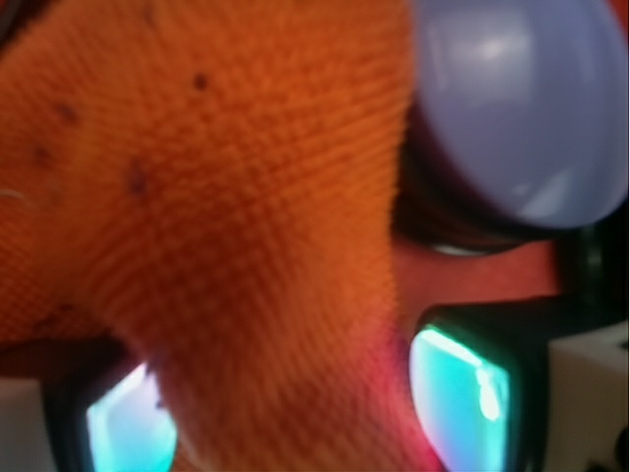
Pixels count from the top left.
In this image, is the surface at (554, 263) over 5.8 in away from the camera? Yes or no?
No
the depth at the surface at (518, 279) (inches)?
3.6
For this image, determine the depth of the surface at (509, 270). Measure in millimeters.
91
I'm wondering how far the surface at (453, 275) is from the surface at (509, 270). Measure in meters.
0.019
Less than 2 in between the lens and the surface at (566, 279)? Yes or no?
No
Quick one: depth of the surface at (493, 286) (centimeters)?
9.0
